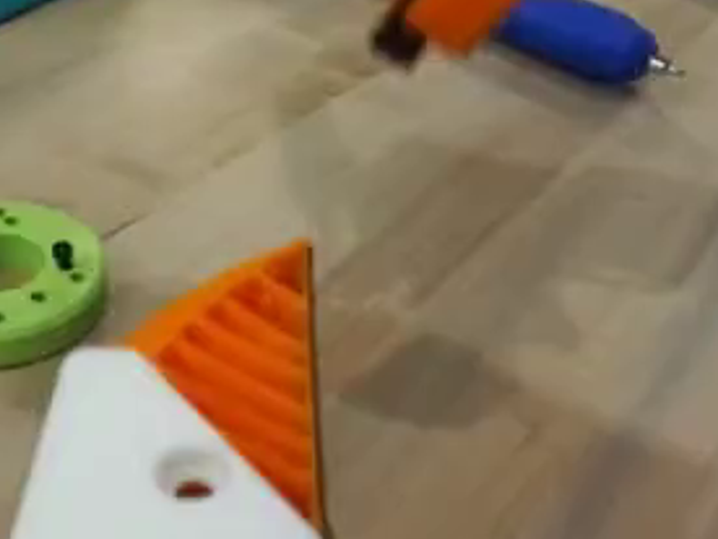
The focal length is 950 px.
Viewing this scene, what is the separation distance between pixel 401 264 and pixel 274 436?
317mm

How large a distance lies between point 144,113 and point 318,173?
109mm

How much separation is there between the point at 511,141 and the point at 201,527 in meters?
0.467

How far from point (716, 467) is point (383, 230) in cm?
18.6

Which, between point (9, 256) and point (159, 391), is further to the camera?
point (9, 256)

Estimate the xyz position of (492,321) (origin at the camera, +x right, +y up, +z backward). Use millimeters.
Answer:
(61, -24, -436)

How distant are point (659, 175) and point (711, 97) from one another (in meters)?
0.125

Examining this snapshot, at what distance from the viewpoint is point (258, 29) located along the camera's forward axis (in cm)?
63.3

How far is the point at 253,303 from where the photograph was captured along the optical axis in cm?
17.3

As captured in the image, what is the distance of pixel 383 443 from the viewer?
37.0 centimetres

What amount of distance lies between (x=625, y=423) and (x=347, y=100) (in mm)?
268

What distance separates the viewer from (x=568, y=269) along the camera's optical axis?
0.474m

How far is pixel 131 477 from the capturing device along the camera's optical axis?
127mm

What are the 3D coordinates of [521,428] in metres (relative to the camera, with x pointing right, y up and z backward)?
(0.065, -0.064, -0.387)

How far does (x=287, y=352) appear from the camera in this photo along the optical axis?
0.535ft

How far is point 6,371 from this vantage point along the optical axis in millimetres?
369

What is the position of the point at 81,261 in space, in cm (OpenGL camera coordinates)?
(-11.8, 0.3, -39.7)

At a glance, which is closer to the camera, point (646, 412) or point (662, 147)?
point (646, 412)

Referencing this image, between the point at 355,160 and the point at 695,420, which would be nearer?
the point at 695,420

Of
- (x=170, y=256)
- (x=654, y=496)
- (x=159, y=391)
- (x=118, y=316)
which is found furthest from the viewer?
(x=170, y=256)

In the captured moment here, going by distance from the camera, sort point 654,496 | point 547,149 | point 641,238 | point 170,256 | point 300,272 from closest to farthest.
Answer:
point 300,272, point 654,496, point 170,256, point 641,238, point 547,149

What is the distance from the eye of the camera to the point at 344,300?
0.430 m

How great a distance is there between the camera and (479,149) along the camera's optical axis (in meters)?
0.552
